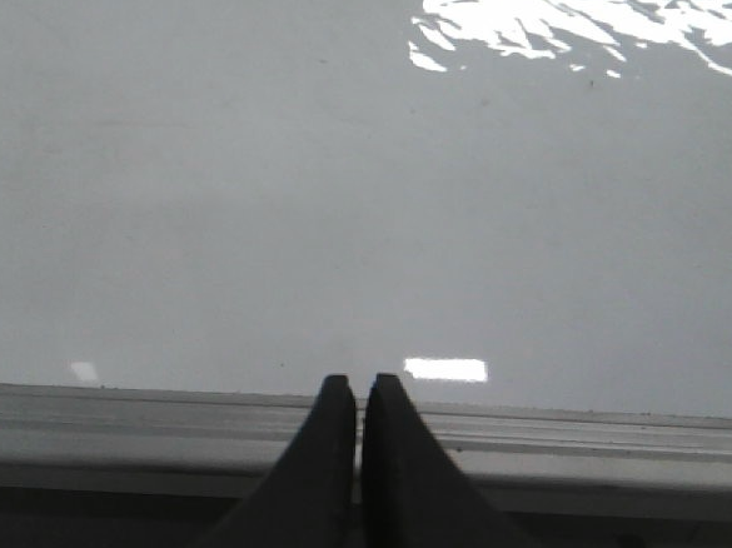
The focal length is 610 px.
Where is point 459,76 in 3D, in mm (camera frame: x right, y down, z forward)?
(28, -59, 184)

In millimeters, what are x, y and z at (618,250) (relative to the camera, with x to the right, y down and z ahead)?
(73, -7, 180)

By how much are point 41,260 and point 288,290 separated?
72mm

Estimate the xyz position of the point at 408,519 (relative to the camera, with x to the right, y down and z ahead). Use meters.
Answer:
(0.005, 0.027, 0.071)

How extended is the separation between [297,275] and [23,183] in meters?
0.086

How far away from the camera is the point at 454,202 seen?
0.182m

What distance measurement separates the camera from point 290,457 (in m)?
0.084

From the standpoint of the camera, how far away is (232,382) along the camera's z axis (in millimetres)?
178

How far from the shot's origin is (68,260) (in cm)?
18.1

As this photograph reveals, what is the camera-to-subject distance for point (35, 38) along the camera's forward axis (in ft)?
0.606

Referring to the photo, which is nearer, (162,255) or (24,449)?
(24,449)

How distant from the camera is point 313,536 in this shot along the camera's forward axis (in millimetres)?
67

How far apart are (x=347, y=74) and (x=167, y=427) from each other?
0.370 feet

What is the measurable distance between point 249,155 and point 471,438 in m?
0.103

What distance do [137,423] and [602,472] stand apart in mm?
125

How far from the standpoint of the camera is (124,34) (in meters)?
0.185

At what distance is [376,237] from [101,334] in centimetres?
8.4

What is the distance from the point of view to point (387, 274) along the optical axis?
18.1 centimetres

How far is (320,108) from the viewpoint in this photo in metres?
0.184
